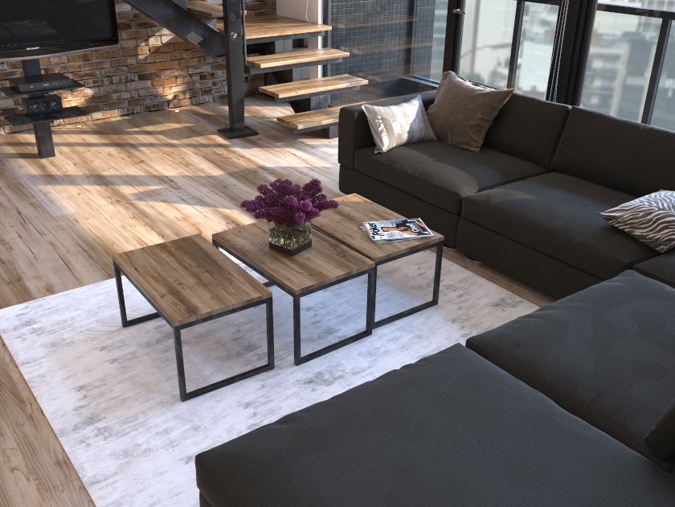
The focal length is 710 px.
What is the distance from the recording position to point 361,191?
4.37 metres

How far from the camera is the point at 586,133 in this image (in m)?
3.83

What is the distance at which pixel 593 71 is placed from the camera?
437 centimetres

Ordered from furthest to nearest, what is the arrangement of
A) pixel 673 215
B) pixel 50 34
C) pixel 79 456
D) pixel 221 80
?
pixel 221 80, pixel 50 34, pixel 673 215, pixel 79 456

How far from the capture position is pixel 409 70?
565 cm

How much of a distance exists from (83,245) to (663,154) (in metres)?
3.03

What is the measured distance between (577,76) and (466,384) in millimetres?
2926

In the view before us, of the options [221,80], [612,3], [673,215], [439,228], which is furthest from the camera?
[221,80]

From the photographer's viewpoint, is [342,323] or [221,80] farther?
[221,80]

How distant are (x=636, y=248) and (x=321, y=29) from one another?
3868 mm

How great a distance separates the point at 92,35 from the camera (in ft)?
16.4

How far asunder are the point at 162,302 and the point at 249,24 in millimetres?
4264

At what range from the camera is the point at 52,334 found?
3046 mm

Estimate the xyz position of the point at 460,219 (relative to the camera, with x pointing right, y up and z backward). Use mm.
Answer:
(636, 177, -3731)

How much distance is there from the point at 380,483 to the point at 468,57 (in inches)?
157

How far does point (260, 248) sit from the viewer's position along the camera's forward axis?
304 cm

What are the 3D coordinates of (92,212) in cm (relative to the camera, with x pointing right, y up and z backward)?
(-149, 25, -429)

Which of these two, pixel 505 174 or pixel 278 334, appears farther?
pixel 505 174

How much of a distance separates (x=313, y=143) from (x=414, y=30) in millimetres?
1144

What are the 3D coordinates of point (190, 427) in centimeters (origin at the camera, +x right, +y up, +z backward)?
(-52, -62, -251)

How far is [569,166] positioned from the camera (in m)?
3.90

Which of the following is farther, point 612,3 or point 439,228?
point 612,3

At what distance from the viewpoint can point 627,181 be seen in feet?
11.9
